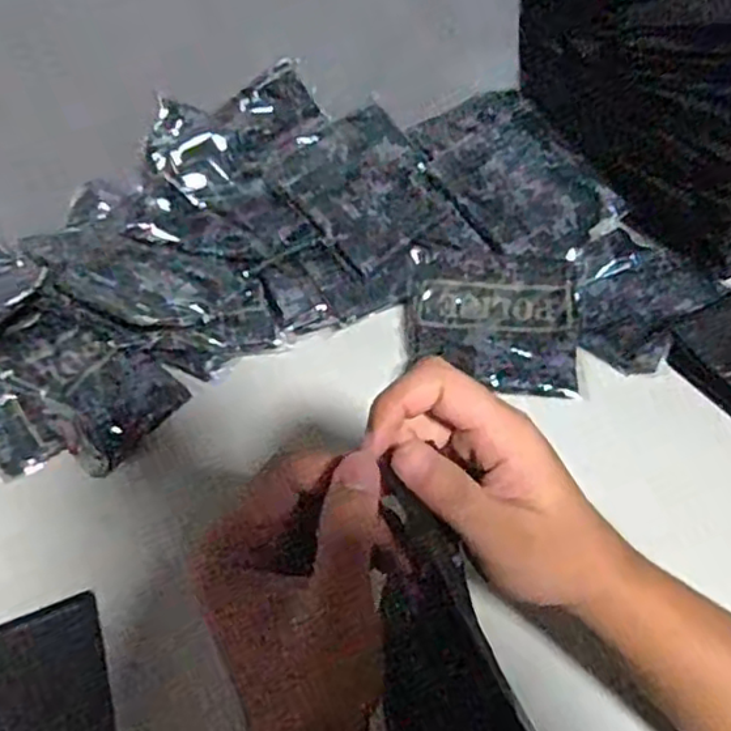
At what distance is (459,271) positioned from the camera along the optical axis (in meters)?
0.587

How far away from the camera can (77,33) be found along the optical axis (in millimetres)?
615

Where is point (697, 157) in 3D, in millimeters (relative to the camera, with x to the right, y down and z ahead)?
(253, -157, 531)

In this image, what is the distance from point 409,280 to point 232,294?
0.139 metres

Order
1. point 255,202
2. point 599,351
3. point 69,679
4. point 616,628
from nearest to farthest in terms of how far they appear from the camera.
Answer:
point 616,628 → point 69,679 → point 599,351 → point 255,202

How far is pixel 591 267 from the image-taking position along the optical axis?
0.582 meters

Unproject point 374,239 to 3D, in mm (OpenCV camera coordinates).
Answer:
(12, -100, 594)

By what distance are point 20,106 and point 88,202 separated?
87mm

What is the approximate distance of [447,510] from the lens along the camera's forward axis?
28.8 centimetres

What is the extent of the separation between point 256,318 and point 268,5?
25.7 centimetres

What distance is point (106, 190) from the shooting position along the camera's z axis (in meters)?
0.622

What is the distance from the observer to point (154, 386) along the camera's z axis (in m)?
0.572

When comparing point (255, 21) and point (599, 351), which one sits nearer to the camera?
point (599, 351)

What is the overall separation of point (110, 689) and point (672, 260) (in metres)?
0.500

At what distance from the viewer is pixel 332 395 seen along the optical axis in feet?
1.845

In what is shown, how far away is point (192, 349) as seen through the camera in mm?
596

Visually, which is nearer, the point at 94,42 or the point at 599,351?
the point at 599,351

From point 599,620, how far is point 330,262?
359 millimetres

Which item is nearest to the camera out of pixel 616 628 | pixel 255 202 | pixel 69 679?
pixel 616 628

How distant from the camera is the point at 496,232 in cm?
61.6

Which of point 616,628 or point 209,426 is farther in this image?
point 209,426

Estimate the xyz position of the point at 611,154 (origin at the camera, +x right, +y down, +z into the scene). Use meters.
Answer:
(0.210, -0.177, 0.602)

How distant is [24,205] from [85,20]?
154 mm
